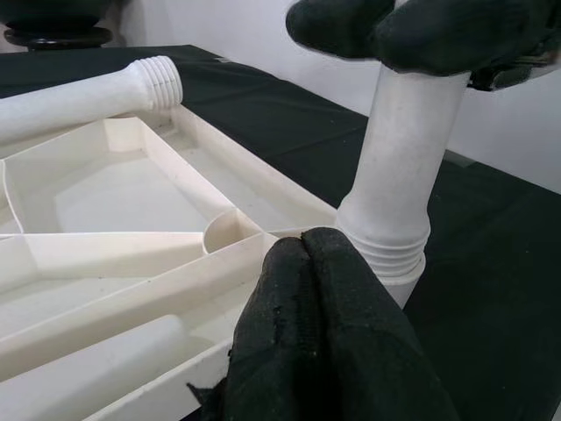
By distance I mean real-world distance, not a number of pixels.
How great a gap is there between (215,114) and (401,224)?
0.38 m

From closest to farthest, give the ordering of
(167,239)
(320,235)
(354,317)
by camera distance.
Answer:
(354,317) → (320,235) → (167,239)

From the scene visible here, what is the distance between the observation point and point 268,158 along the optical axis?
38.0cm

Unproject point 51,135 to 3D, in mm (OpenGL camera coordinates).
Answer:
(-202, 65, -308)

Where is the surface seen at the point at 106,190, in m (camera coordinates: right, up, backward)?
(-0.144, 0.016, -0.288)

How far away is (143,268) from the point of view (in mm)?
211

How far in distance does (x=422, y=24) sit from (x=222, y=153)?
0.26 metres

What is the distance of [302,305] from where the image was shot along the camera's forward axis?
0.07m

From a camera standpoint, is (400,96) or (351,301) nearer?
(351,301)

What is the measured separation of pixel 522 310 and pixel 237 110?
16.02 inches

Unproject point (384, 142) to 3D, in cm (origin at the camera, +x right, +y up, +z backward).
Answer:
(4.3, 2.9, -15.6)

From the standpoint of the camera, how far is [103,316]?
0.16 metres

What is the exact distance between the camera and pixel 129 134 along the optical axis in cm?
34.1

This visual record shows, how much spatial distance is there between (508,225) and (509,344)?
14.7 centimetres

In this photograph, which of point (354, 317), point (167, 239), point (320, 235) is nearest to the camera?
point (354, 317)

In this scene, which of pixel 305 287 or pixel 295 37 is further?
pixel 295 37

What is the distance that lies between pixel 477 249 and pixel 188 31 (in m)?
0.81

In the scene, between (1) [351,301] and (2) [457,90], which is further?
(2) [457,90]

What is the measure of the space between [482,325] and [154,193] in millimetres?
253

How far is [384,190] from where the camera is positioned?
16.4cm

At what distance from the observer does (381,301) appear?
66 millimetres

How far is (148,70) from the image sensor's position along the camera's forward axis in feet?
1.13

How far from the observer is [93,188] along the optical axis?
290 millimetres
